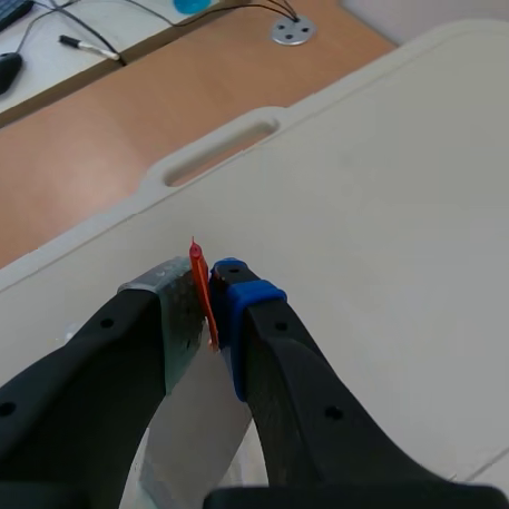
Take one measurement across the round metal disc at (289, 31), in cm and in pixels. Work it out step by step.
True span ≈ 7.3 cm
Edges: (271, 31), (314, 31)
Span in pixels = 314 - 271 = 43 px
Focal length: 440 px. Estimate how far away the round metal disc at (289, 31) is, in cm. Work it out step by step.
Distance = focal length × true span / span in pixels = 440 × 7.3 / 43 = 74.7 cm
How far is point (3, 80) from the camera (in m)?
0.742
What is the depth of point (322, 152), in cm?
32.3
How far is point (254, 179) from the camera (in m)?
0.319
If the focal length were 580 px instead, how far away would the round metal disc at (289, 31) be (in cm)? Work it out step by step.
Distance = focal length × true span / span in pixels = 580 × 7.3 / 43 = 98.5 cm
